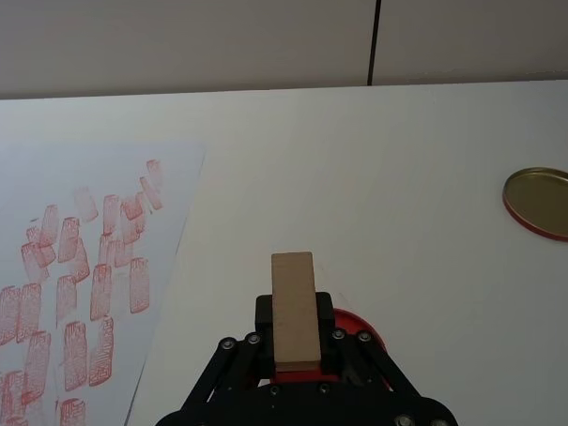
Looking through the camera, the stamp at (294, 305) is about 152 mm away.
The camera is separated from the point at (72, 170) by 293 mm.
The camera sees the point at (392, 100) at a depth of 323 mm.
